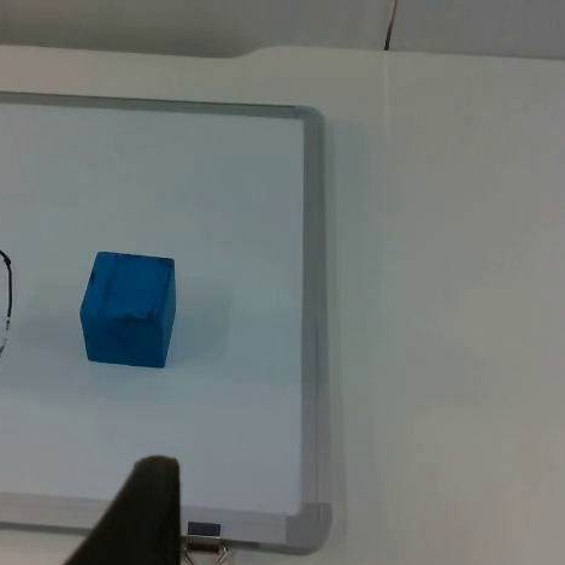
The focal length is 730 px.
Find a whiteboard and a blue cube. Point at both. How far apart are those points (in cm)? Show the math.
Whiteboard: pixel (59, 181), depth ≈ 57.7 cm
Blue cube: pixel (129, 304), depth ≈ 42.9 cm
Gap in the image plane ≈ 12.1 cm
Depth gap = 57.7 − 42.9 = 14.8 cm
Distance = √(gap in the image plane² + depth gap²) = √(12.1² + 14.8²) = 19.1 cm
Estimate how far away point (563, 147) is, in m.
0.613
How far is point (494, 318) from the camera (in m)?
0.492
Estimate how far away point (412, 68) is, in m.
0.693
